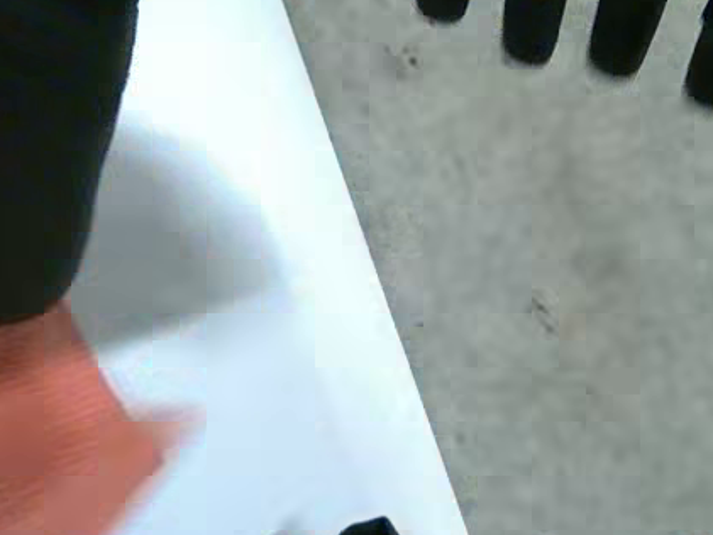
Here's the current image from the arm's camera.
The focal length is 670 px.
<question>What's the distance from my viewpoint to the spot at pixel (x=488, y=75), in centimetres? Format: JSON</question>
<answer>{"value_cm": 46.7}</answer>
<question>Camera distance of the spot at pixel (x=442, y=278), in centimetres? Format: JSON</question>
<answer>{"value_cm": 49.4}</answer>
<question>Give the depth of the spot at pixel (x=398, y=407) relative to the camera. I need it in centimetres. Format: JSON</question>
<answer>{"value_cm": 43.9}</answer>
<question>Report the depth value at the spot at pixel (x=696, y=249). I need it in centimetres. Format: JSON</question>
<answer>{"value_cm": 44.3}</answer>
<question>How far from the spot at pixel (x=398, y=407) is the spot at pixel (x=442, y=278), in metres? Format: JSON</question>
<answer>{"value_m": 0.107}</answer>
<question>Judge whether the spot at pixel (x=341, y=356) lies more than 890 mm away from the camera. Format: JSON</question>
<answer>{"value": false}</answer>
